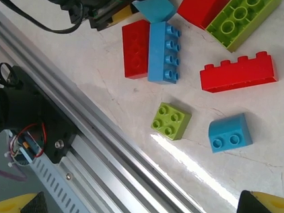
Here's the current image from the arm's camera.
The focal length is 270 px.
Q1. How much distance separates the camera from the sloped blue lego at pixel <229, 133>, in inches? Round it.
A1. Roughly 9 inches from the viewpoint.

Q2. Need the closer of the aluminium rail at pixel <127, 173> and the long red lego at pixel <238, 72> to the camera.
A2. The long red lego is closer.

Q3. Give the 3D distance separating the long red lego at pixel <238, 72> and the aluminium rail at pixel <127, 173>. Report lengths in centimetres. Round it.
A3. Somewhere around 18 centimetres.

